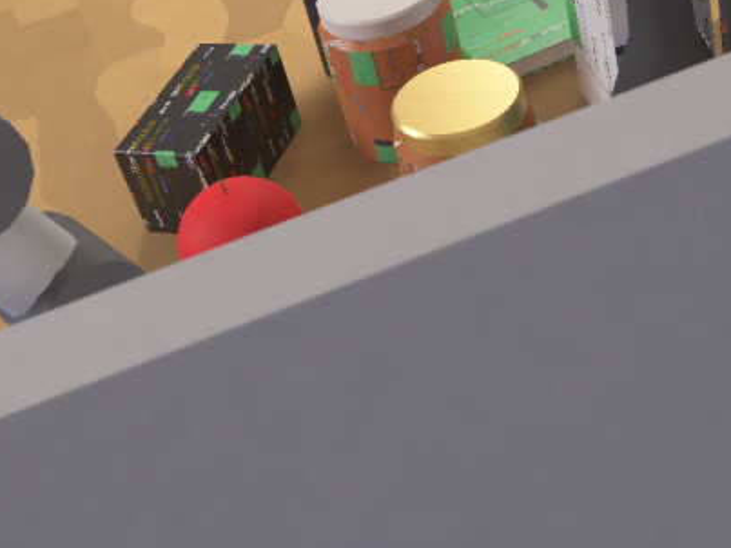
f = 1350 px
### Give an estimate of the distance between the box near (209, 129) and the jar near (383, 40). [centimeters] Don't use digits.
Thirteen centimetres

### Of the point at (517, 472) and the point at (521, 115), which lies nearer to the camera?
The point at (517, 472)

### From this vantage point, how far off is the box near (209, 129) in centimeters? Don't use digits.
Eighty-eight centimetres

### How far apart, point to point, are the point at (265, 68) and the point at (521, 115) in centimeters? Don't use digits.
Twenty-nine centimetres

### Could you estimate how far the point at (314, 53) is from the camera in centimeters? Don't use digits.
One hundred six centimetres

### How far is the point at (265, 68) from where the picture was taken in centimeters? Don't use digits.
Ninety-three centimetres

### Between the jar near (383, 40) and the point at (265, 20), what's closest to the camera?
The jar near (383, 40)

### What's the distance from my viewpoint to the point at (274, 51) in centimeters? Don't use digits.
Ninety-four centimetres

